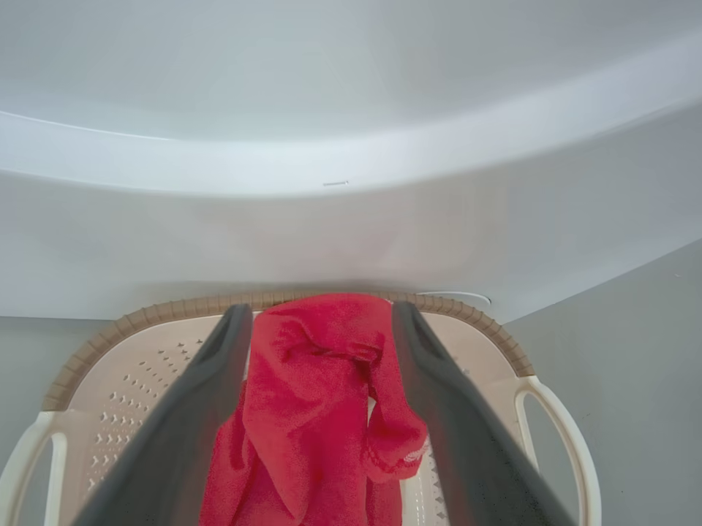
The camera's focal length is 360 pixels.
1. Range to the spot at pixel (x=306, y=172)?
~14.8 cm
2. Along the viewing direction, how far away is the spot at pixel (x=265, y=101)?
~12.6 cm
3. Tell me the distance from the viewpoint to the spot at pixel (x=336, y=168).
~14.7 cm
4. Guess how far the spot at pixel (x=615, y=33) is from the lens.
~10.9 cm
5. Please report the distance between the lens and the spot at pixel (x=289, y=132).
~14.0 cm
